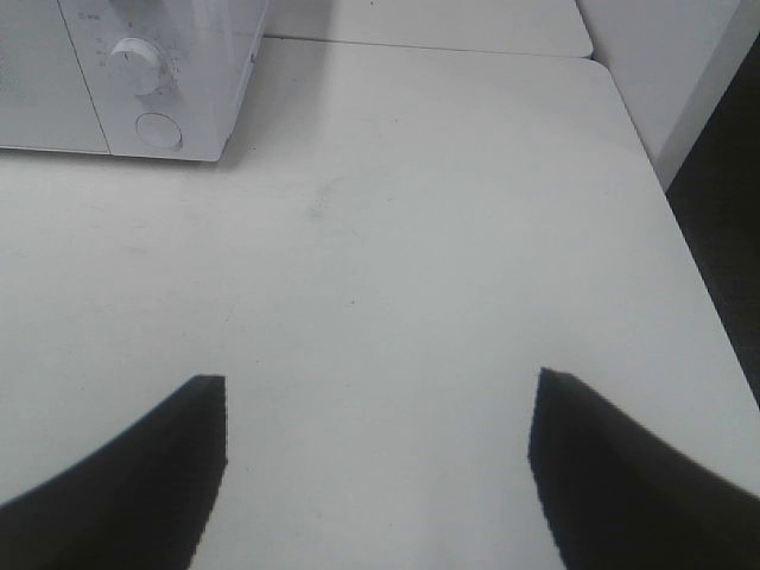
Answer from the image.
[request] In this image, is the round button at (159,131) narrower than 0.023 metres?
[reply] no
[request] distance camera the round button at (159,131)
I need it in meters. No need to be exact.
[reply] 0.49 metres
